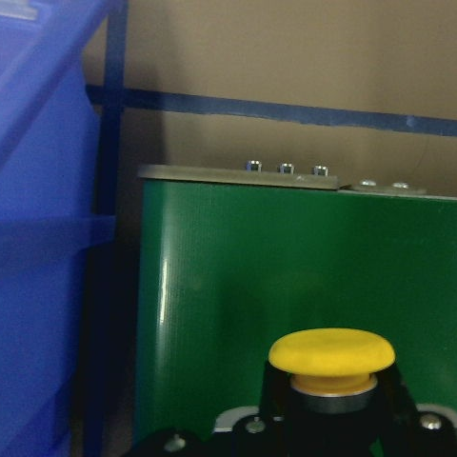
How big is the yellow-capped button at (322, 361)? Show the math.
Real size ≈ 4.0 cm
Edge pixels: (269, 361), (393, 361)
Apparent size = 393 − 269 = 124 px
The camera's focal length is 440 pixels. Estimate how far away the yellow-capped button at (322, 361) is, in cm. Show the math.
Distance from the camera = focal length × real size / apparent size = 440 × 4.0 / 124 = 14.2 cm
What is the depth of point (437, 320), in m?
0.191
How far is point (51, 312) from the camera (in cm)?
18.7
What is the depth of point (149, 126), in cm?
23.8
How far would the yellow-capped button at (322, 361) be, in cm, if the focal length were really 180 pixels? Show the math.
Distance from the camera = focal length × real size / apparent size = 180 × 4.0 / 124 = 5.8 cm
